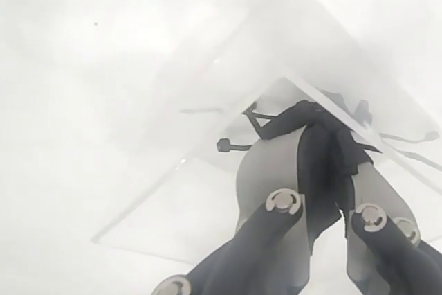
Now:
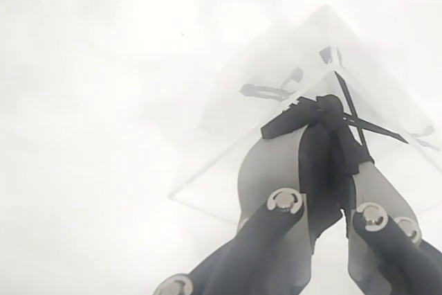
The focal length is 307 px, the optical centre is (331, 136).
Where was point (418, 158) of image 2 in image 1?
[420, 165]
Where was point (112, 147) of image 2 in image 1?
[46, 165]
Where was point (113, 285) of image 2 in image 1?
out of view
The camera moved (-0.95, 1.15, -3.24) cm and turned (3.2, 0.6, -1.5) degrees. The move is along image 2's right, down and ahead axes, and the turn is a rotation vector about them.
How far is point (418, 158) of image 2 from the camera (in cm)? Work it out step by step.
In image 1: (420, 165)
Lens distortion: small
Without the rotation = (420, 165) rotated by (-3.2, -0.6, 1.5) degrees = (416, 185)
Shift in y = 185 - 158 = 27 px
Pixels from centre = 185 - 136 = 49 px
Depth = (focal length · move down - pixels from centre · move ahead) / shift = (307 · 1.15 - 49 · (-3.24)) / 27 = (353.05 - (-158.76)) / 27 = 511.81 / 27 = 19.0 cm
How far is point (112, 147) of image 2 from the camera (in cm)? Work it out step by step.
In image 1: (46, 165)
Lens distortion: small
Without the rotation = (46, 165) rotated by (-3.2, -0.6, 1.5) degrees = (37, 175)
Shift in x = 37 - 112 = -75 px
Pixels from centre = 37 - 331 = -294 px
Depth = (focal length · move right - pixels from centre · move ahead) / shift = (307 · (-0.95) - (-294) · (-3.24)) / (-75) = (-291.65 - 952.56) / (-75) = -1244.21 / (-75) = 16.6 cm
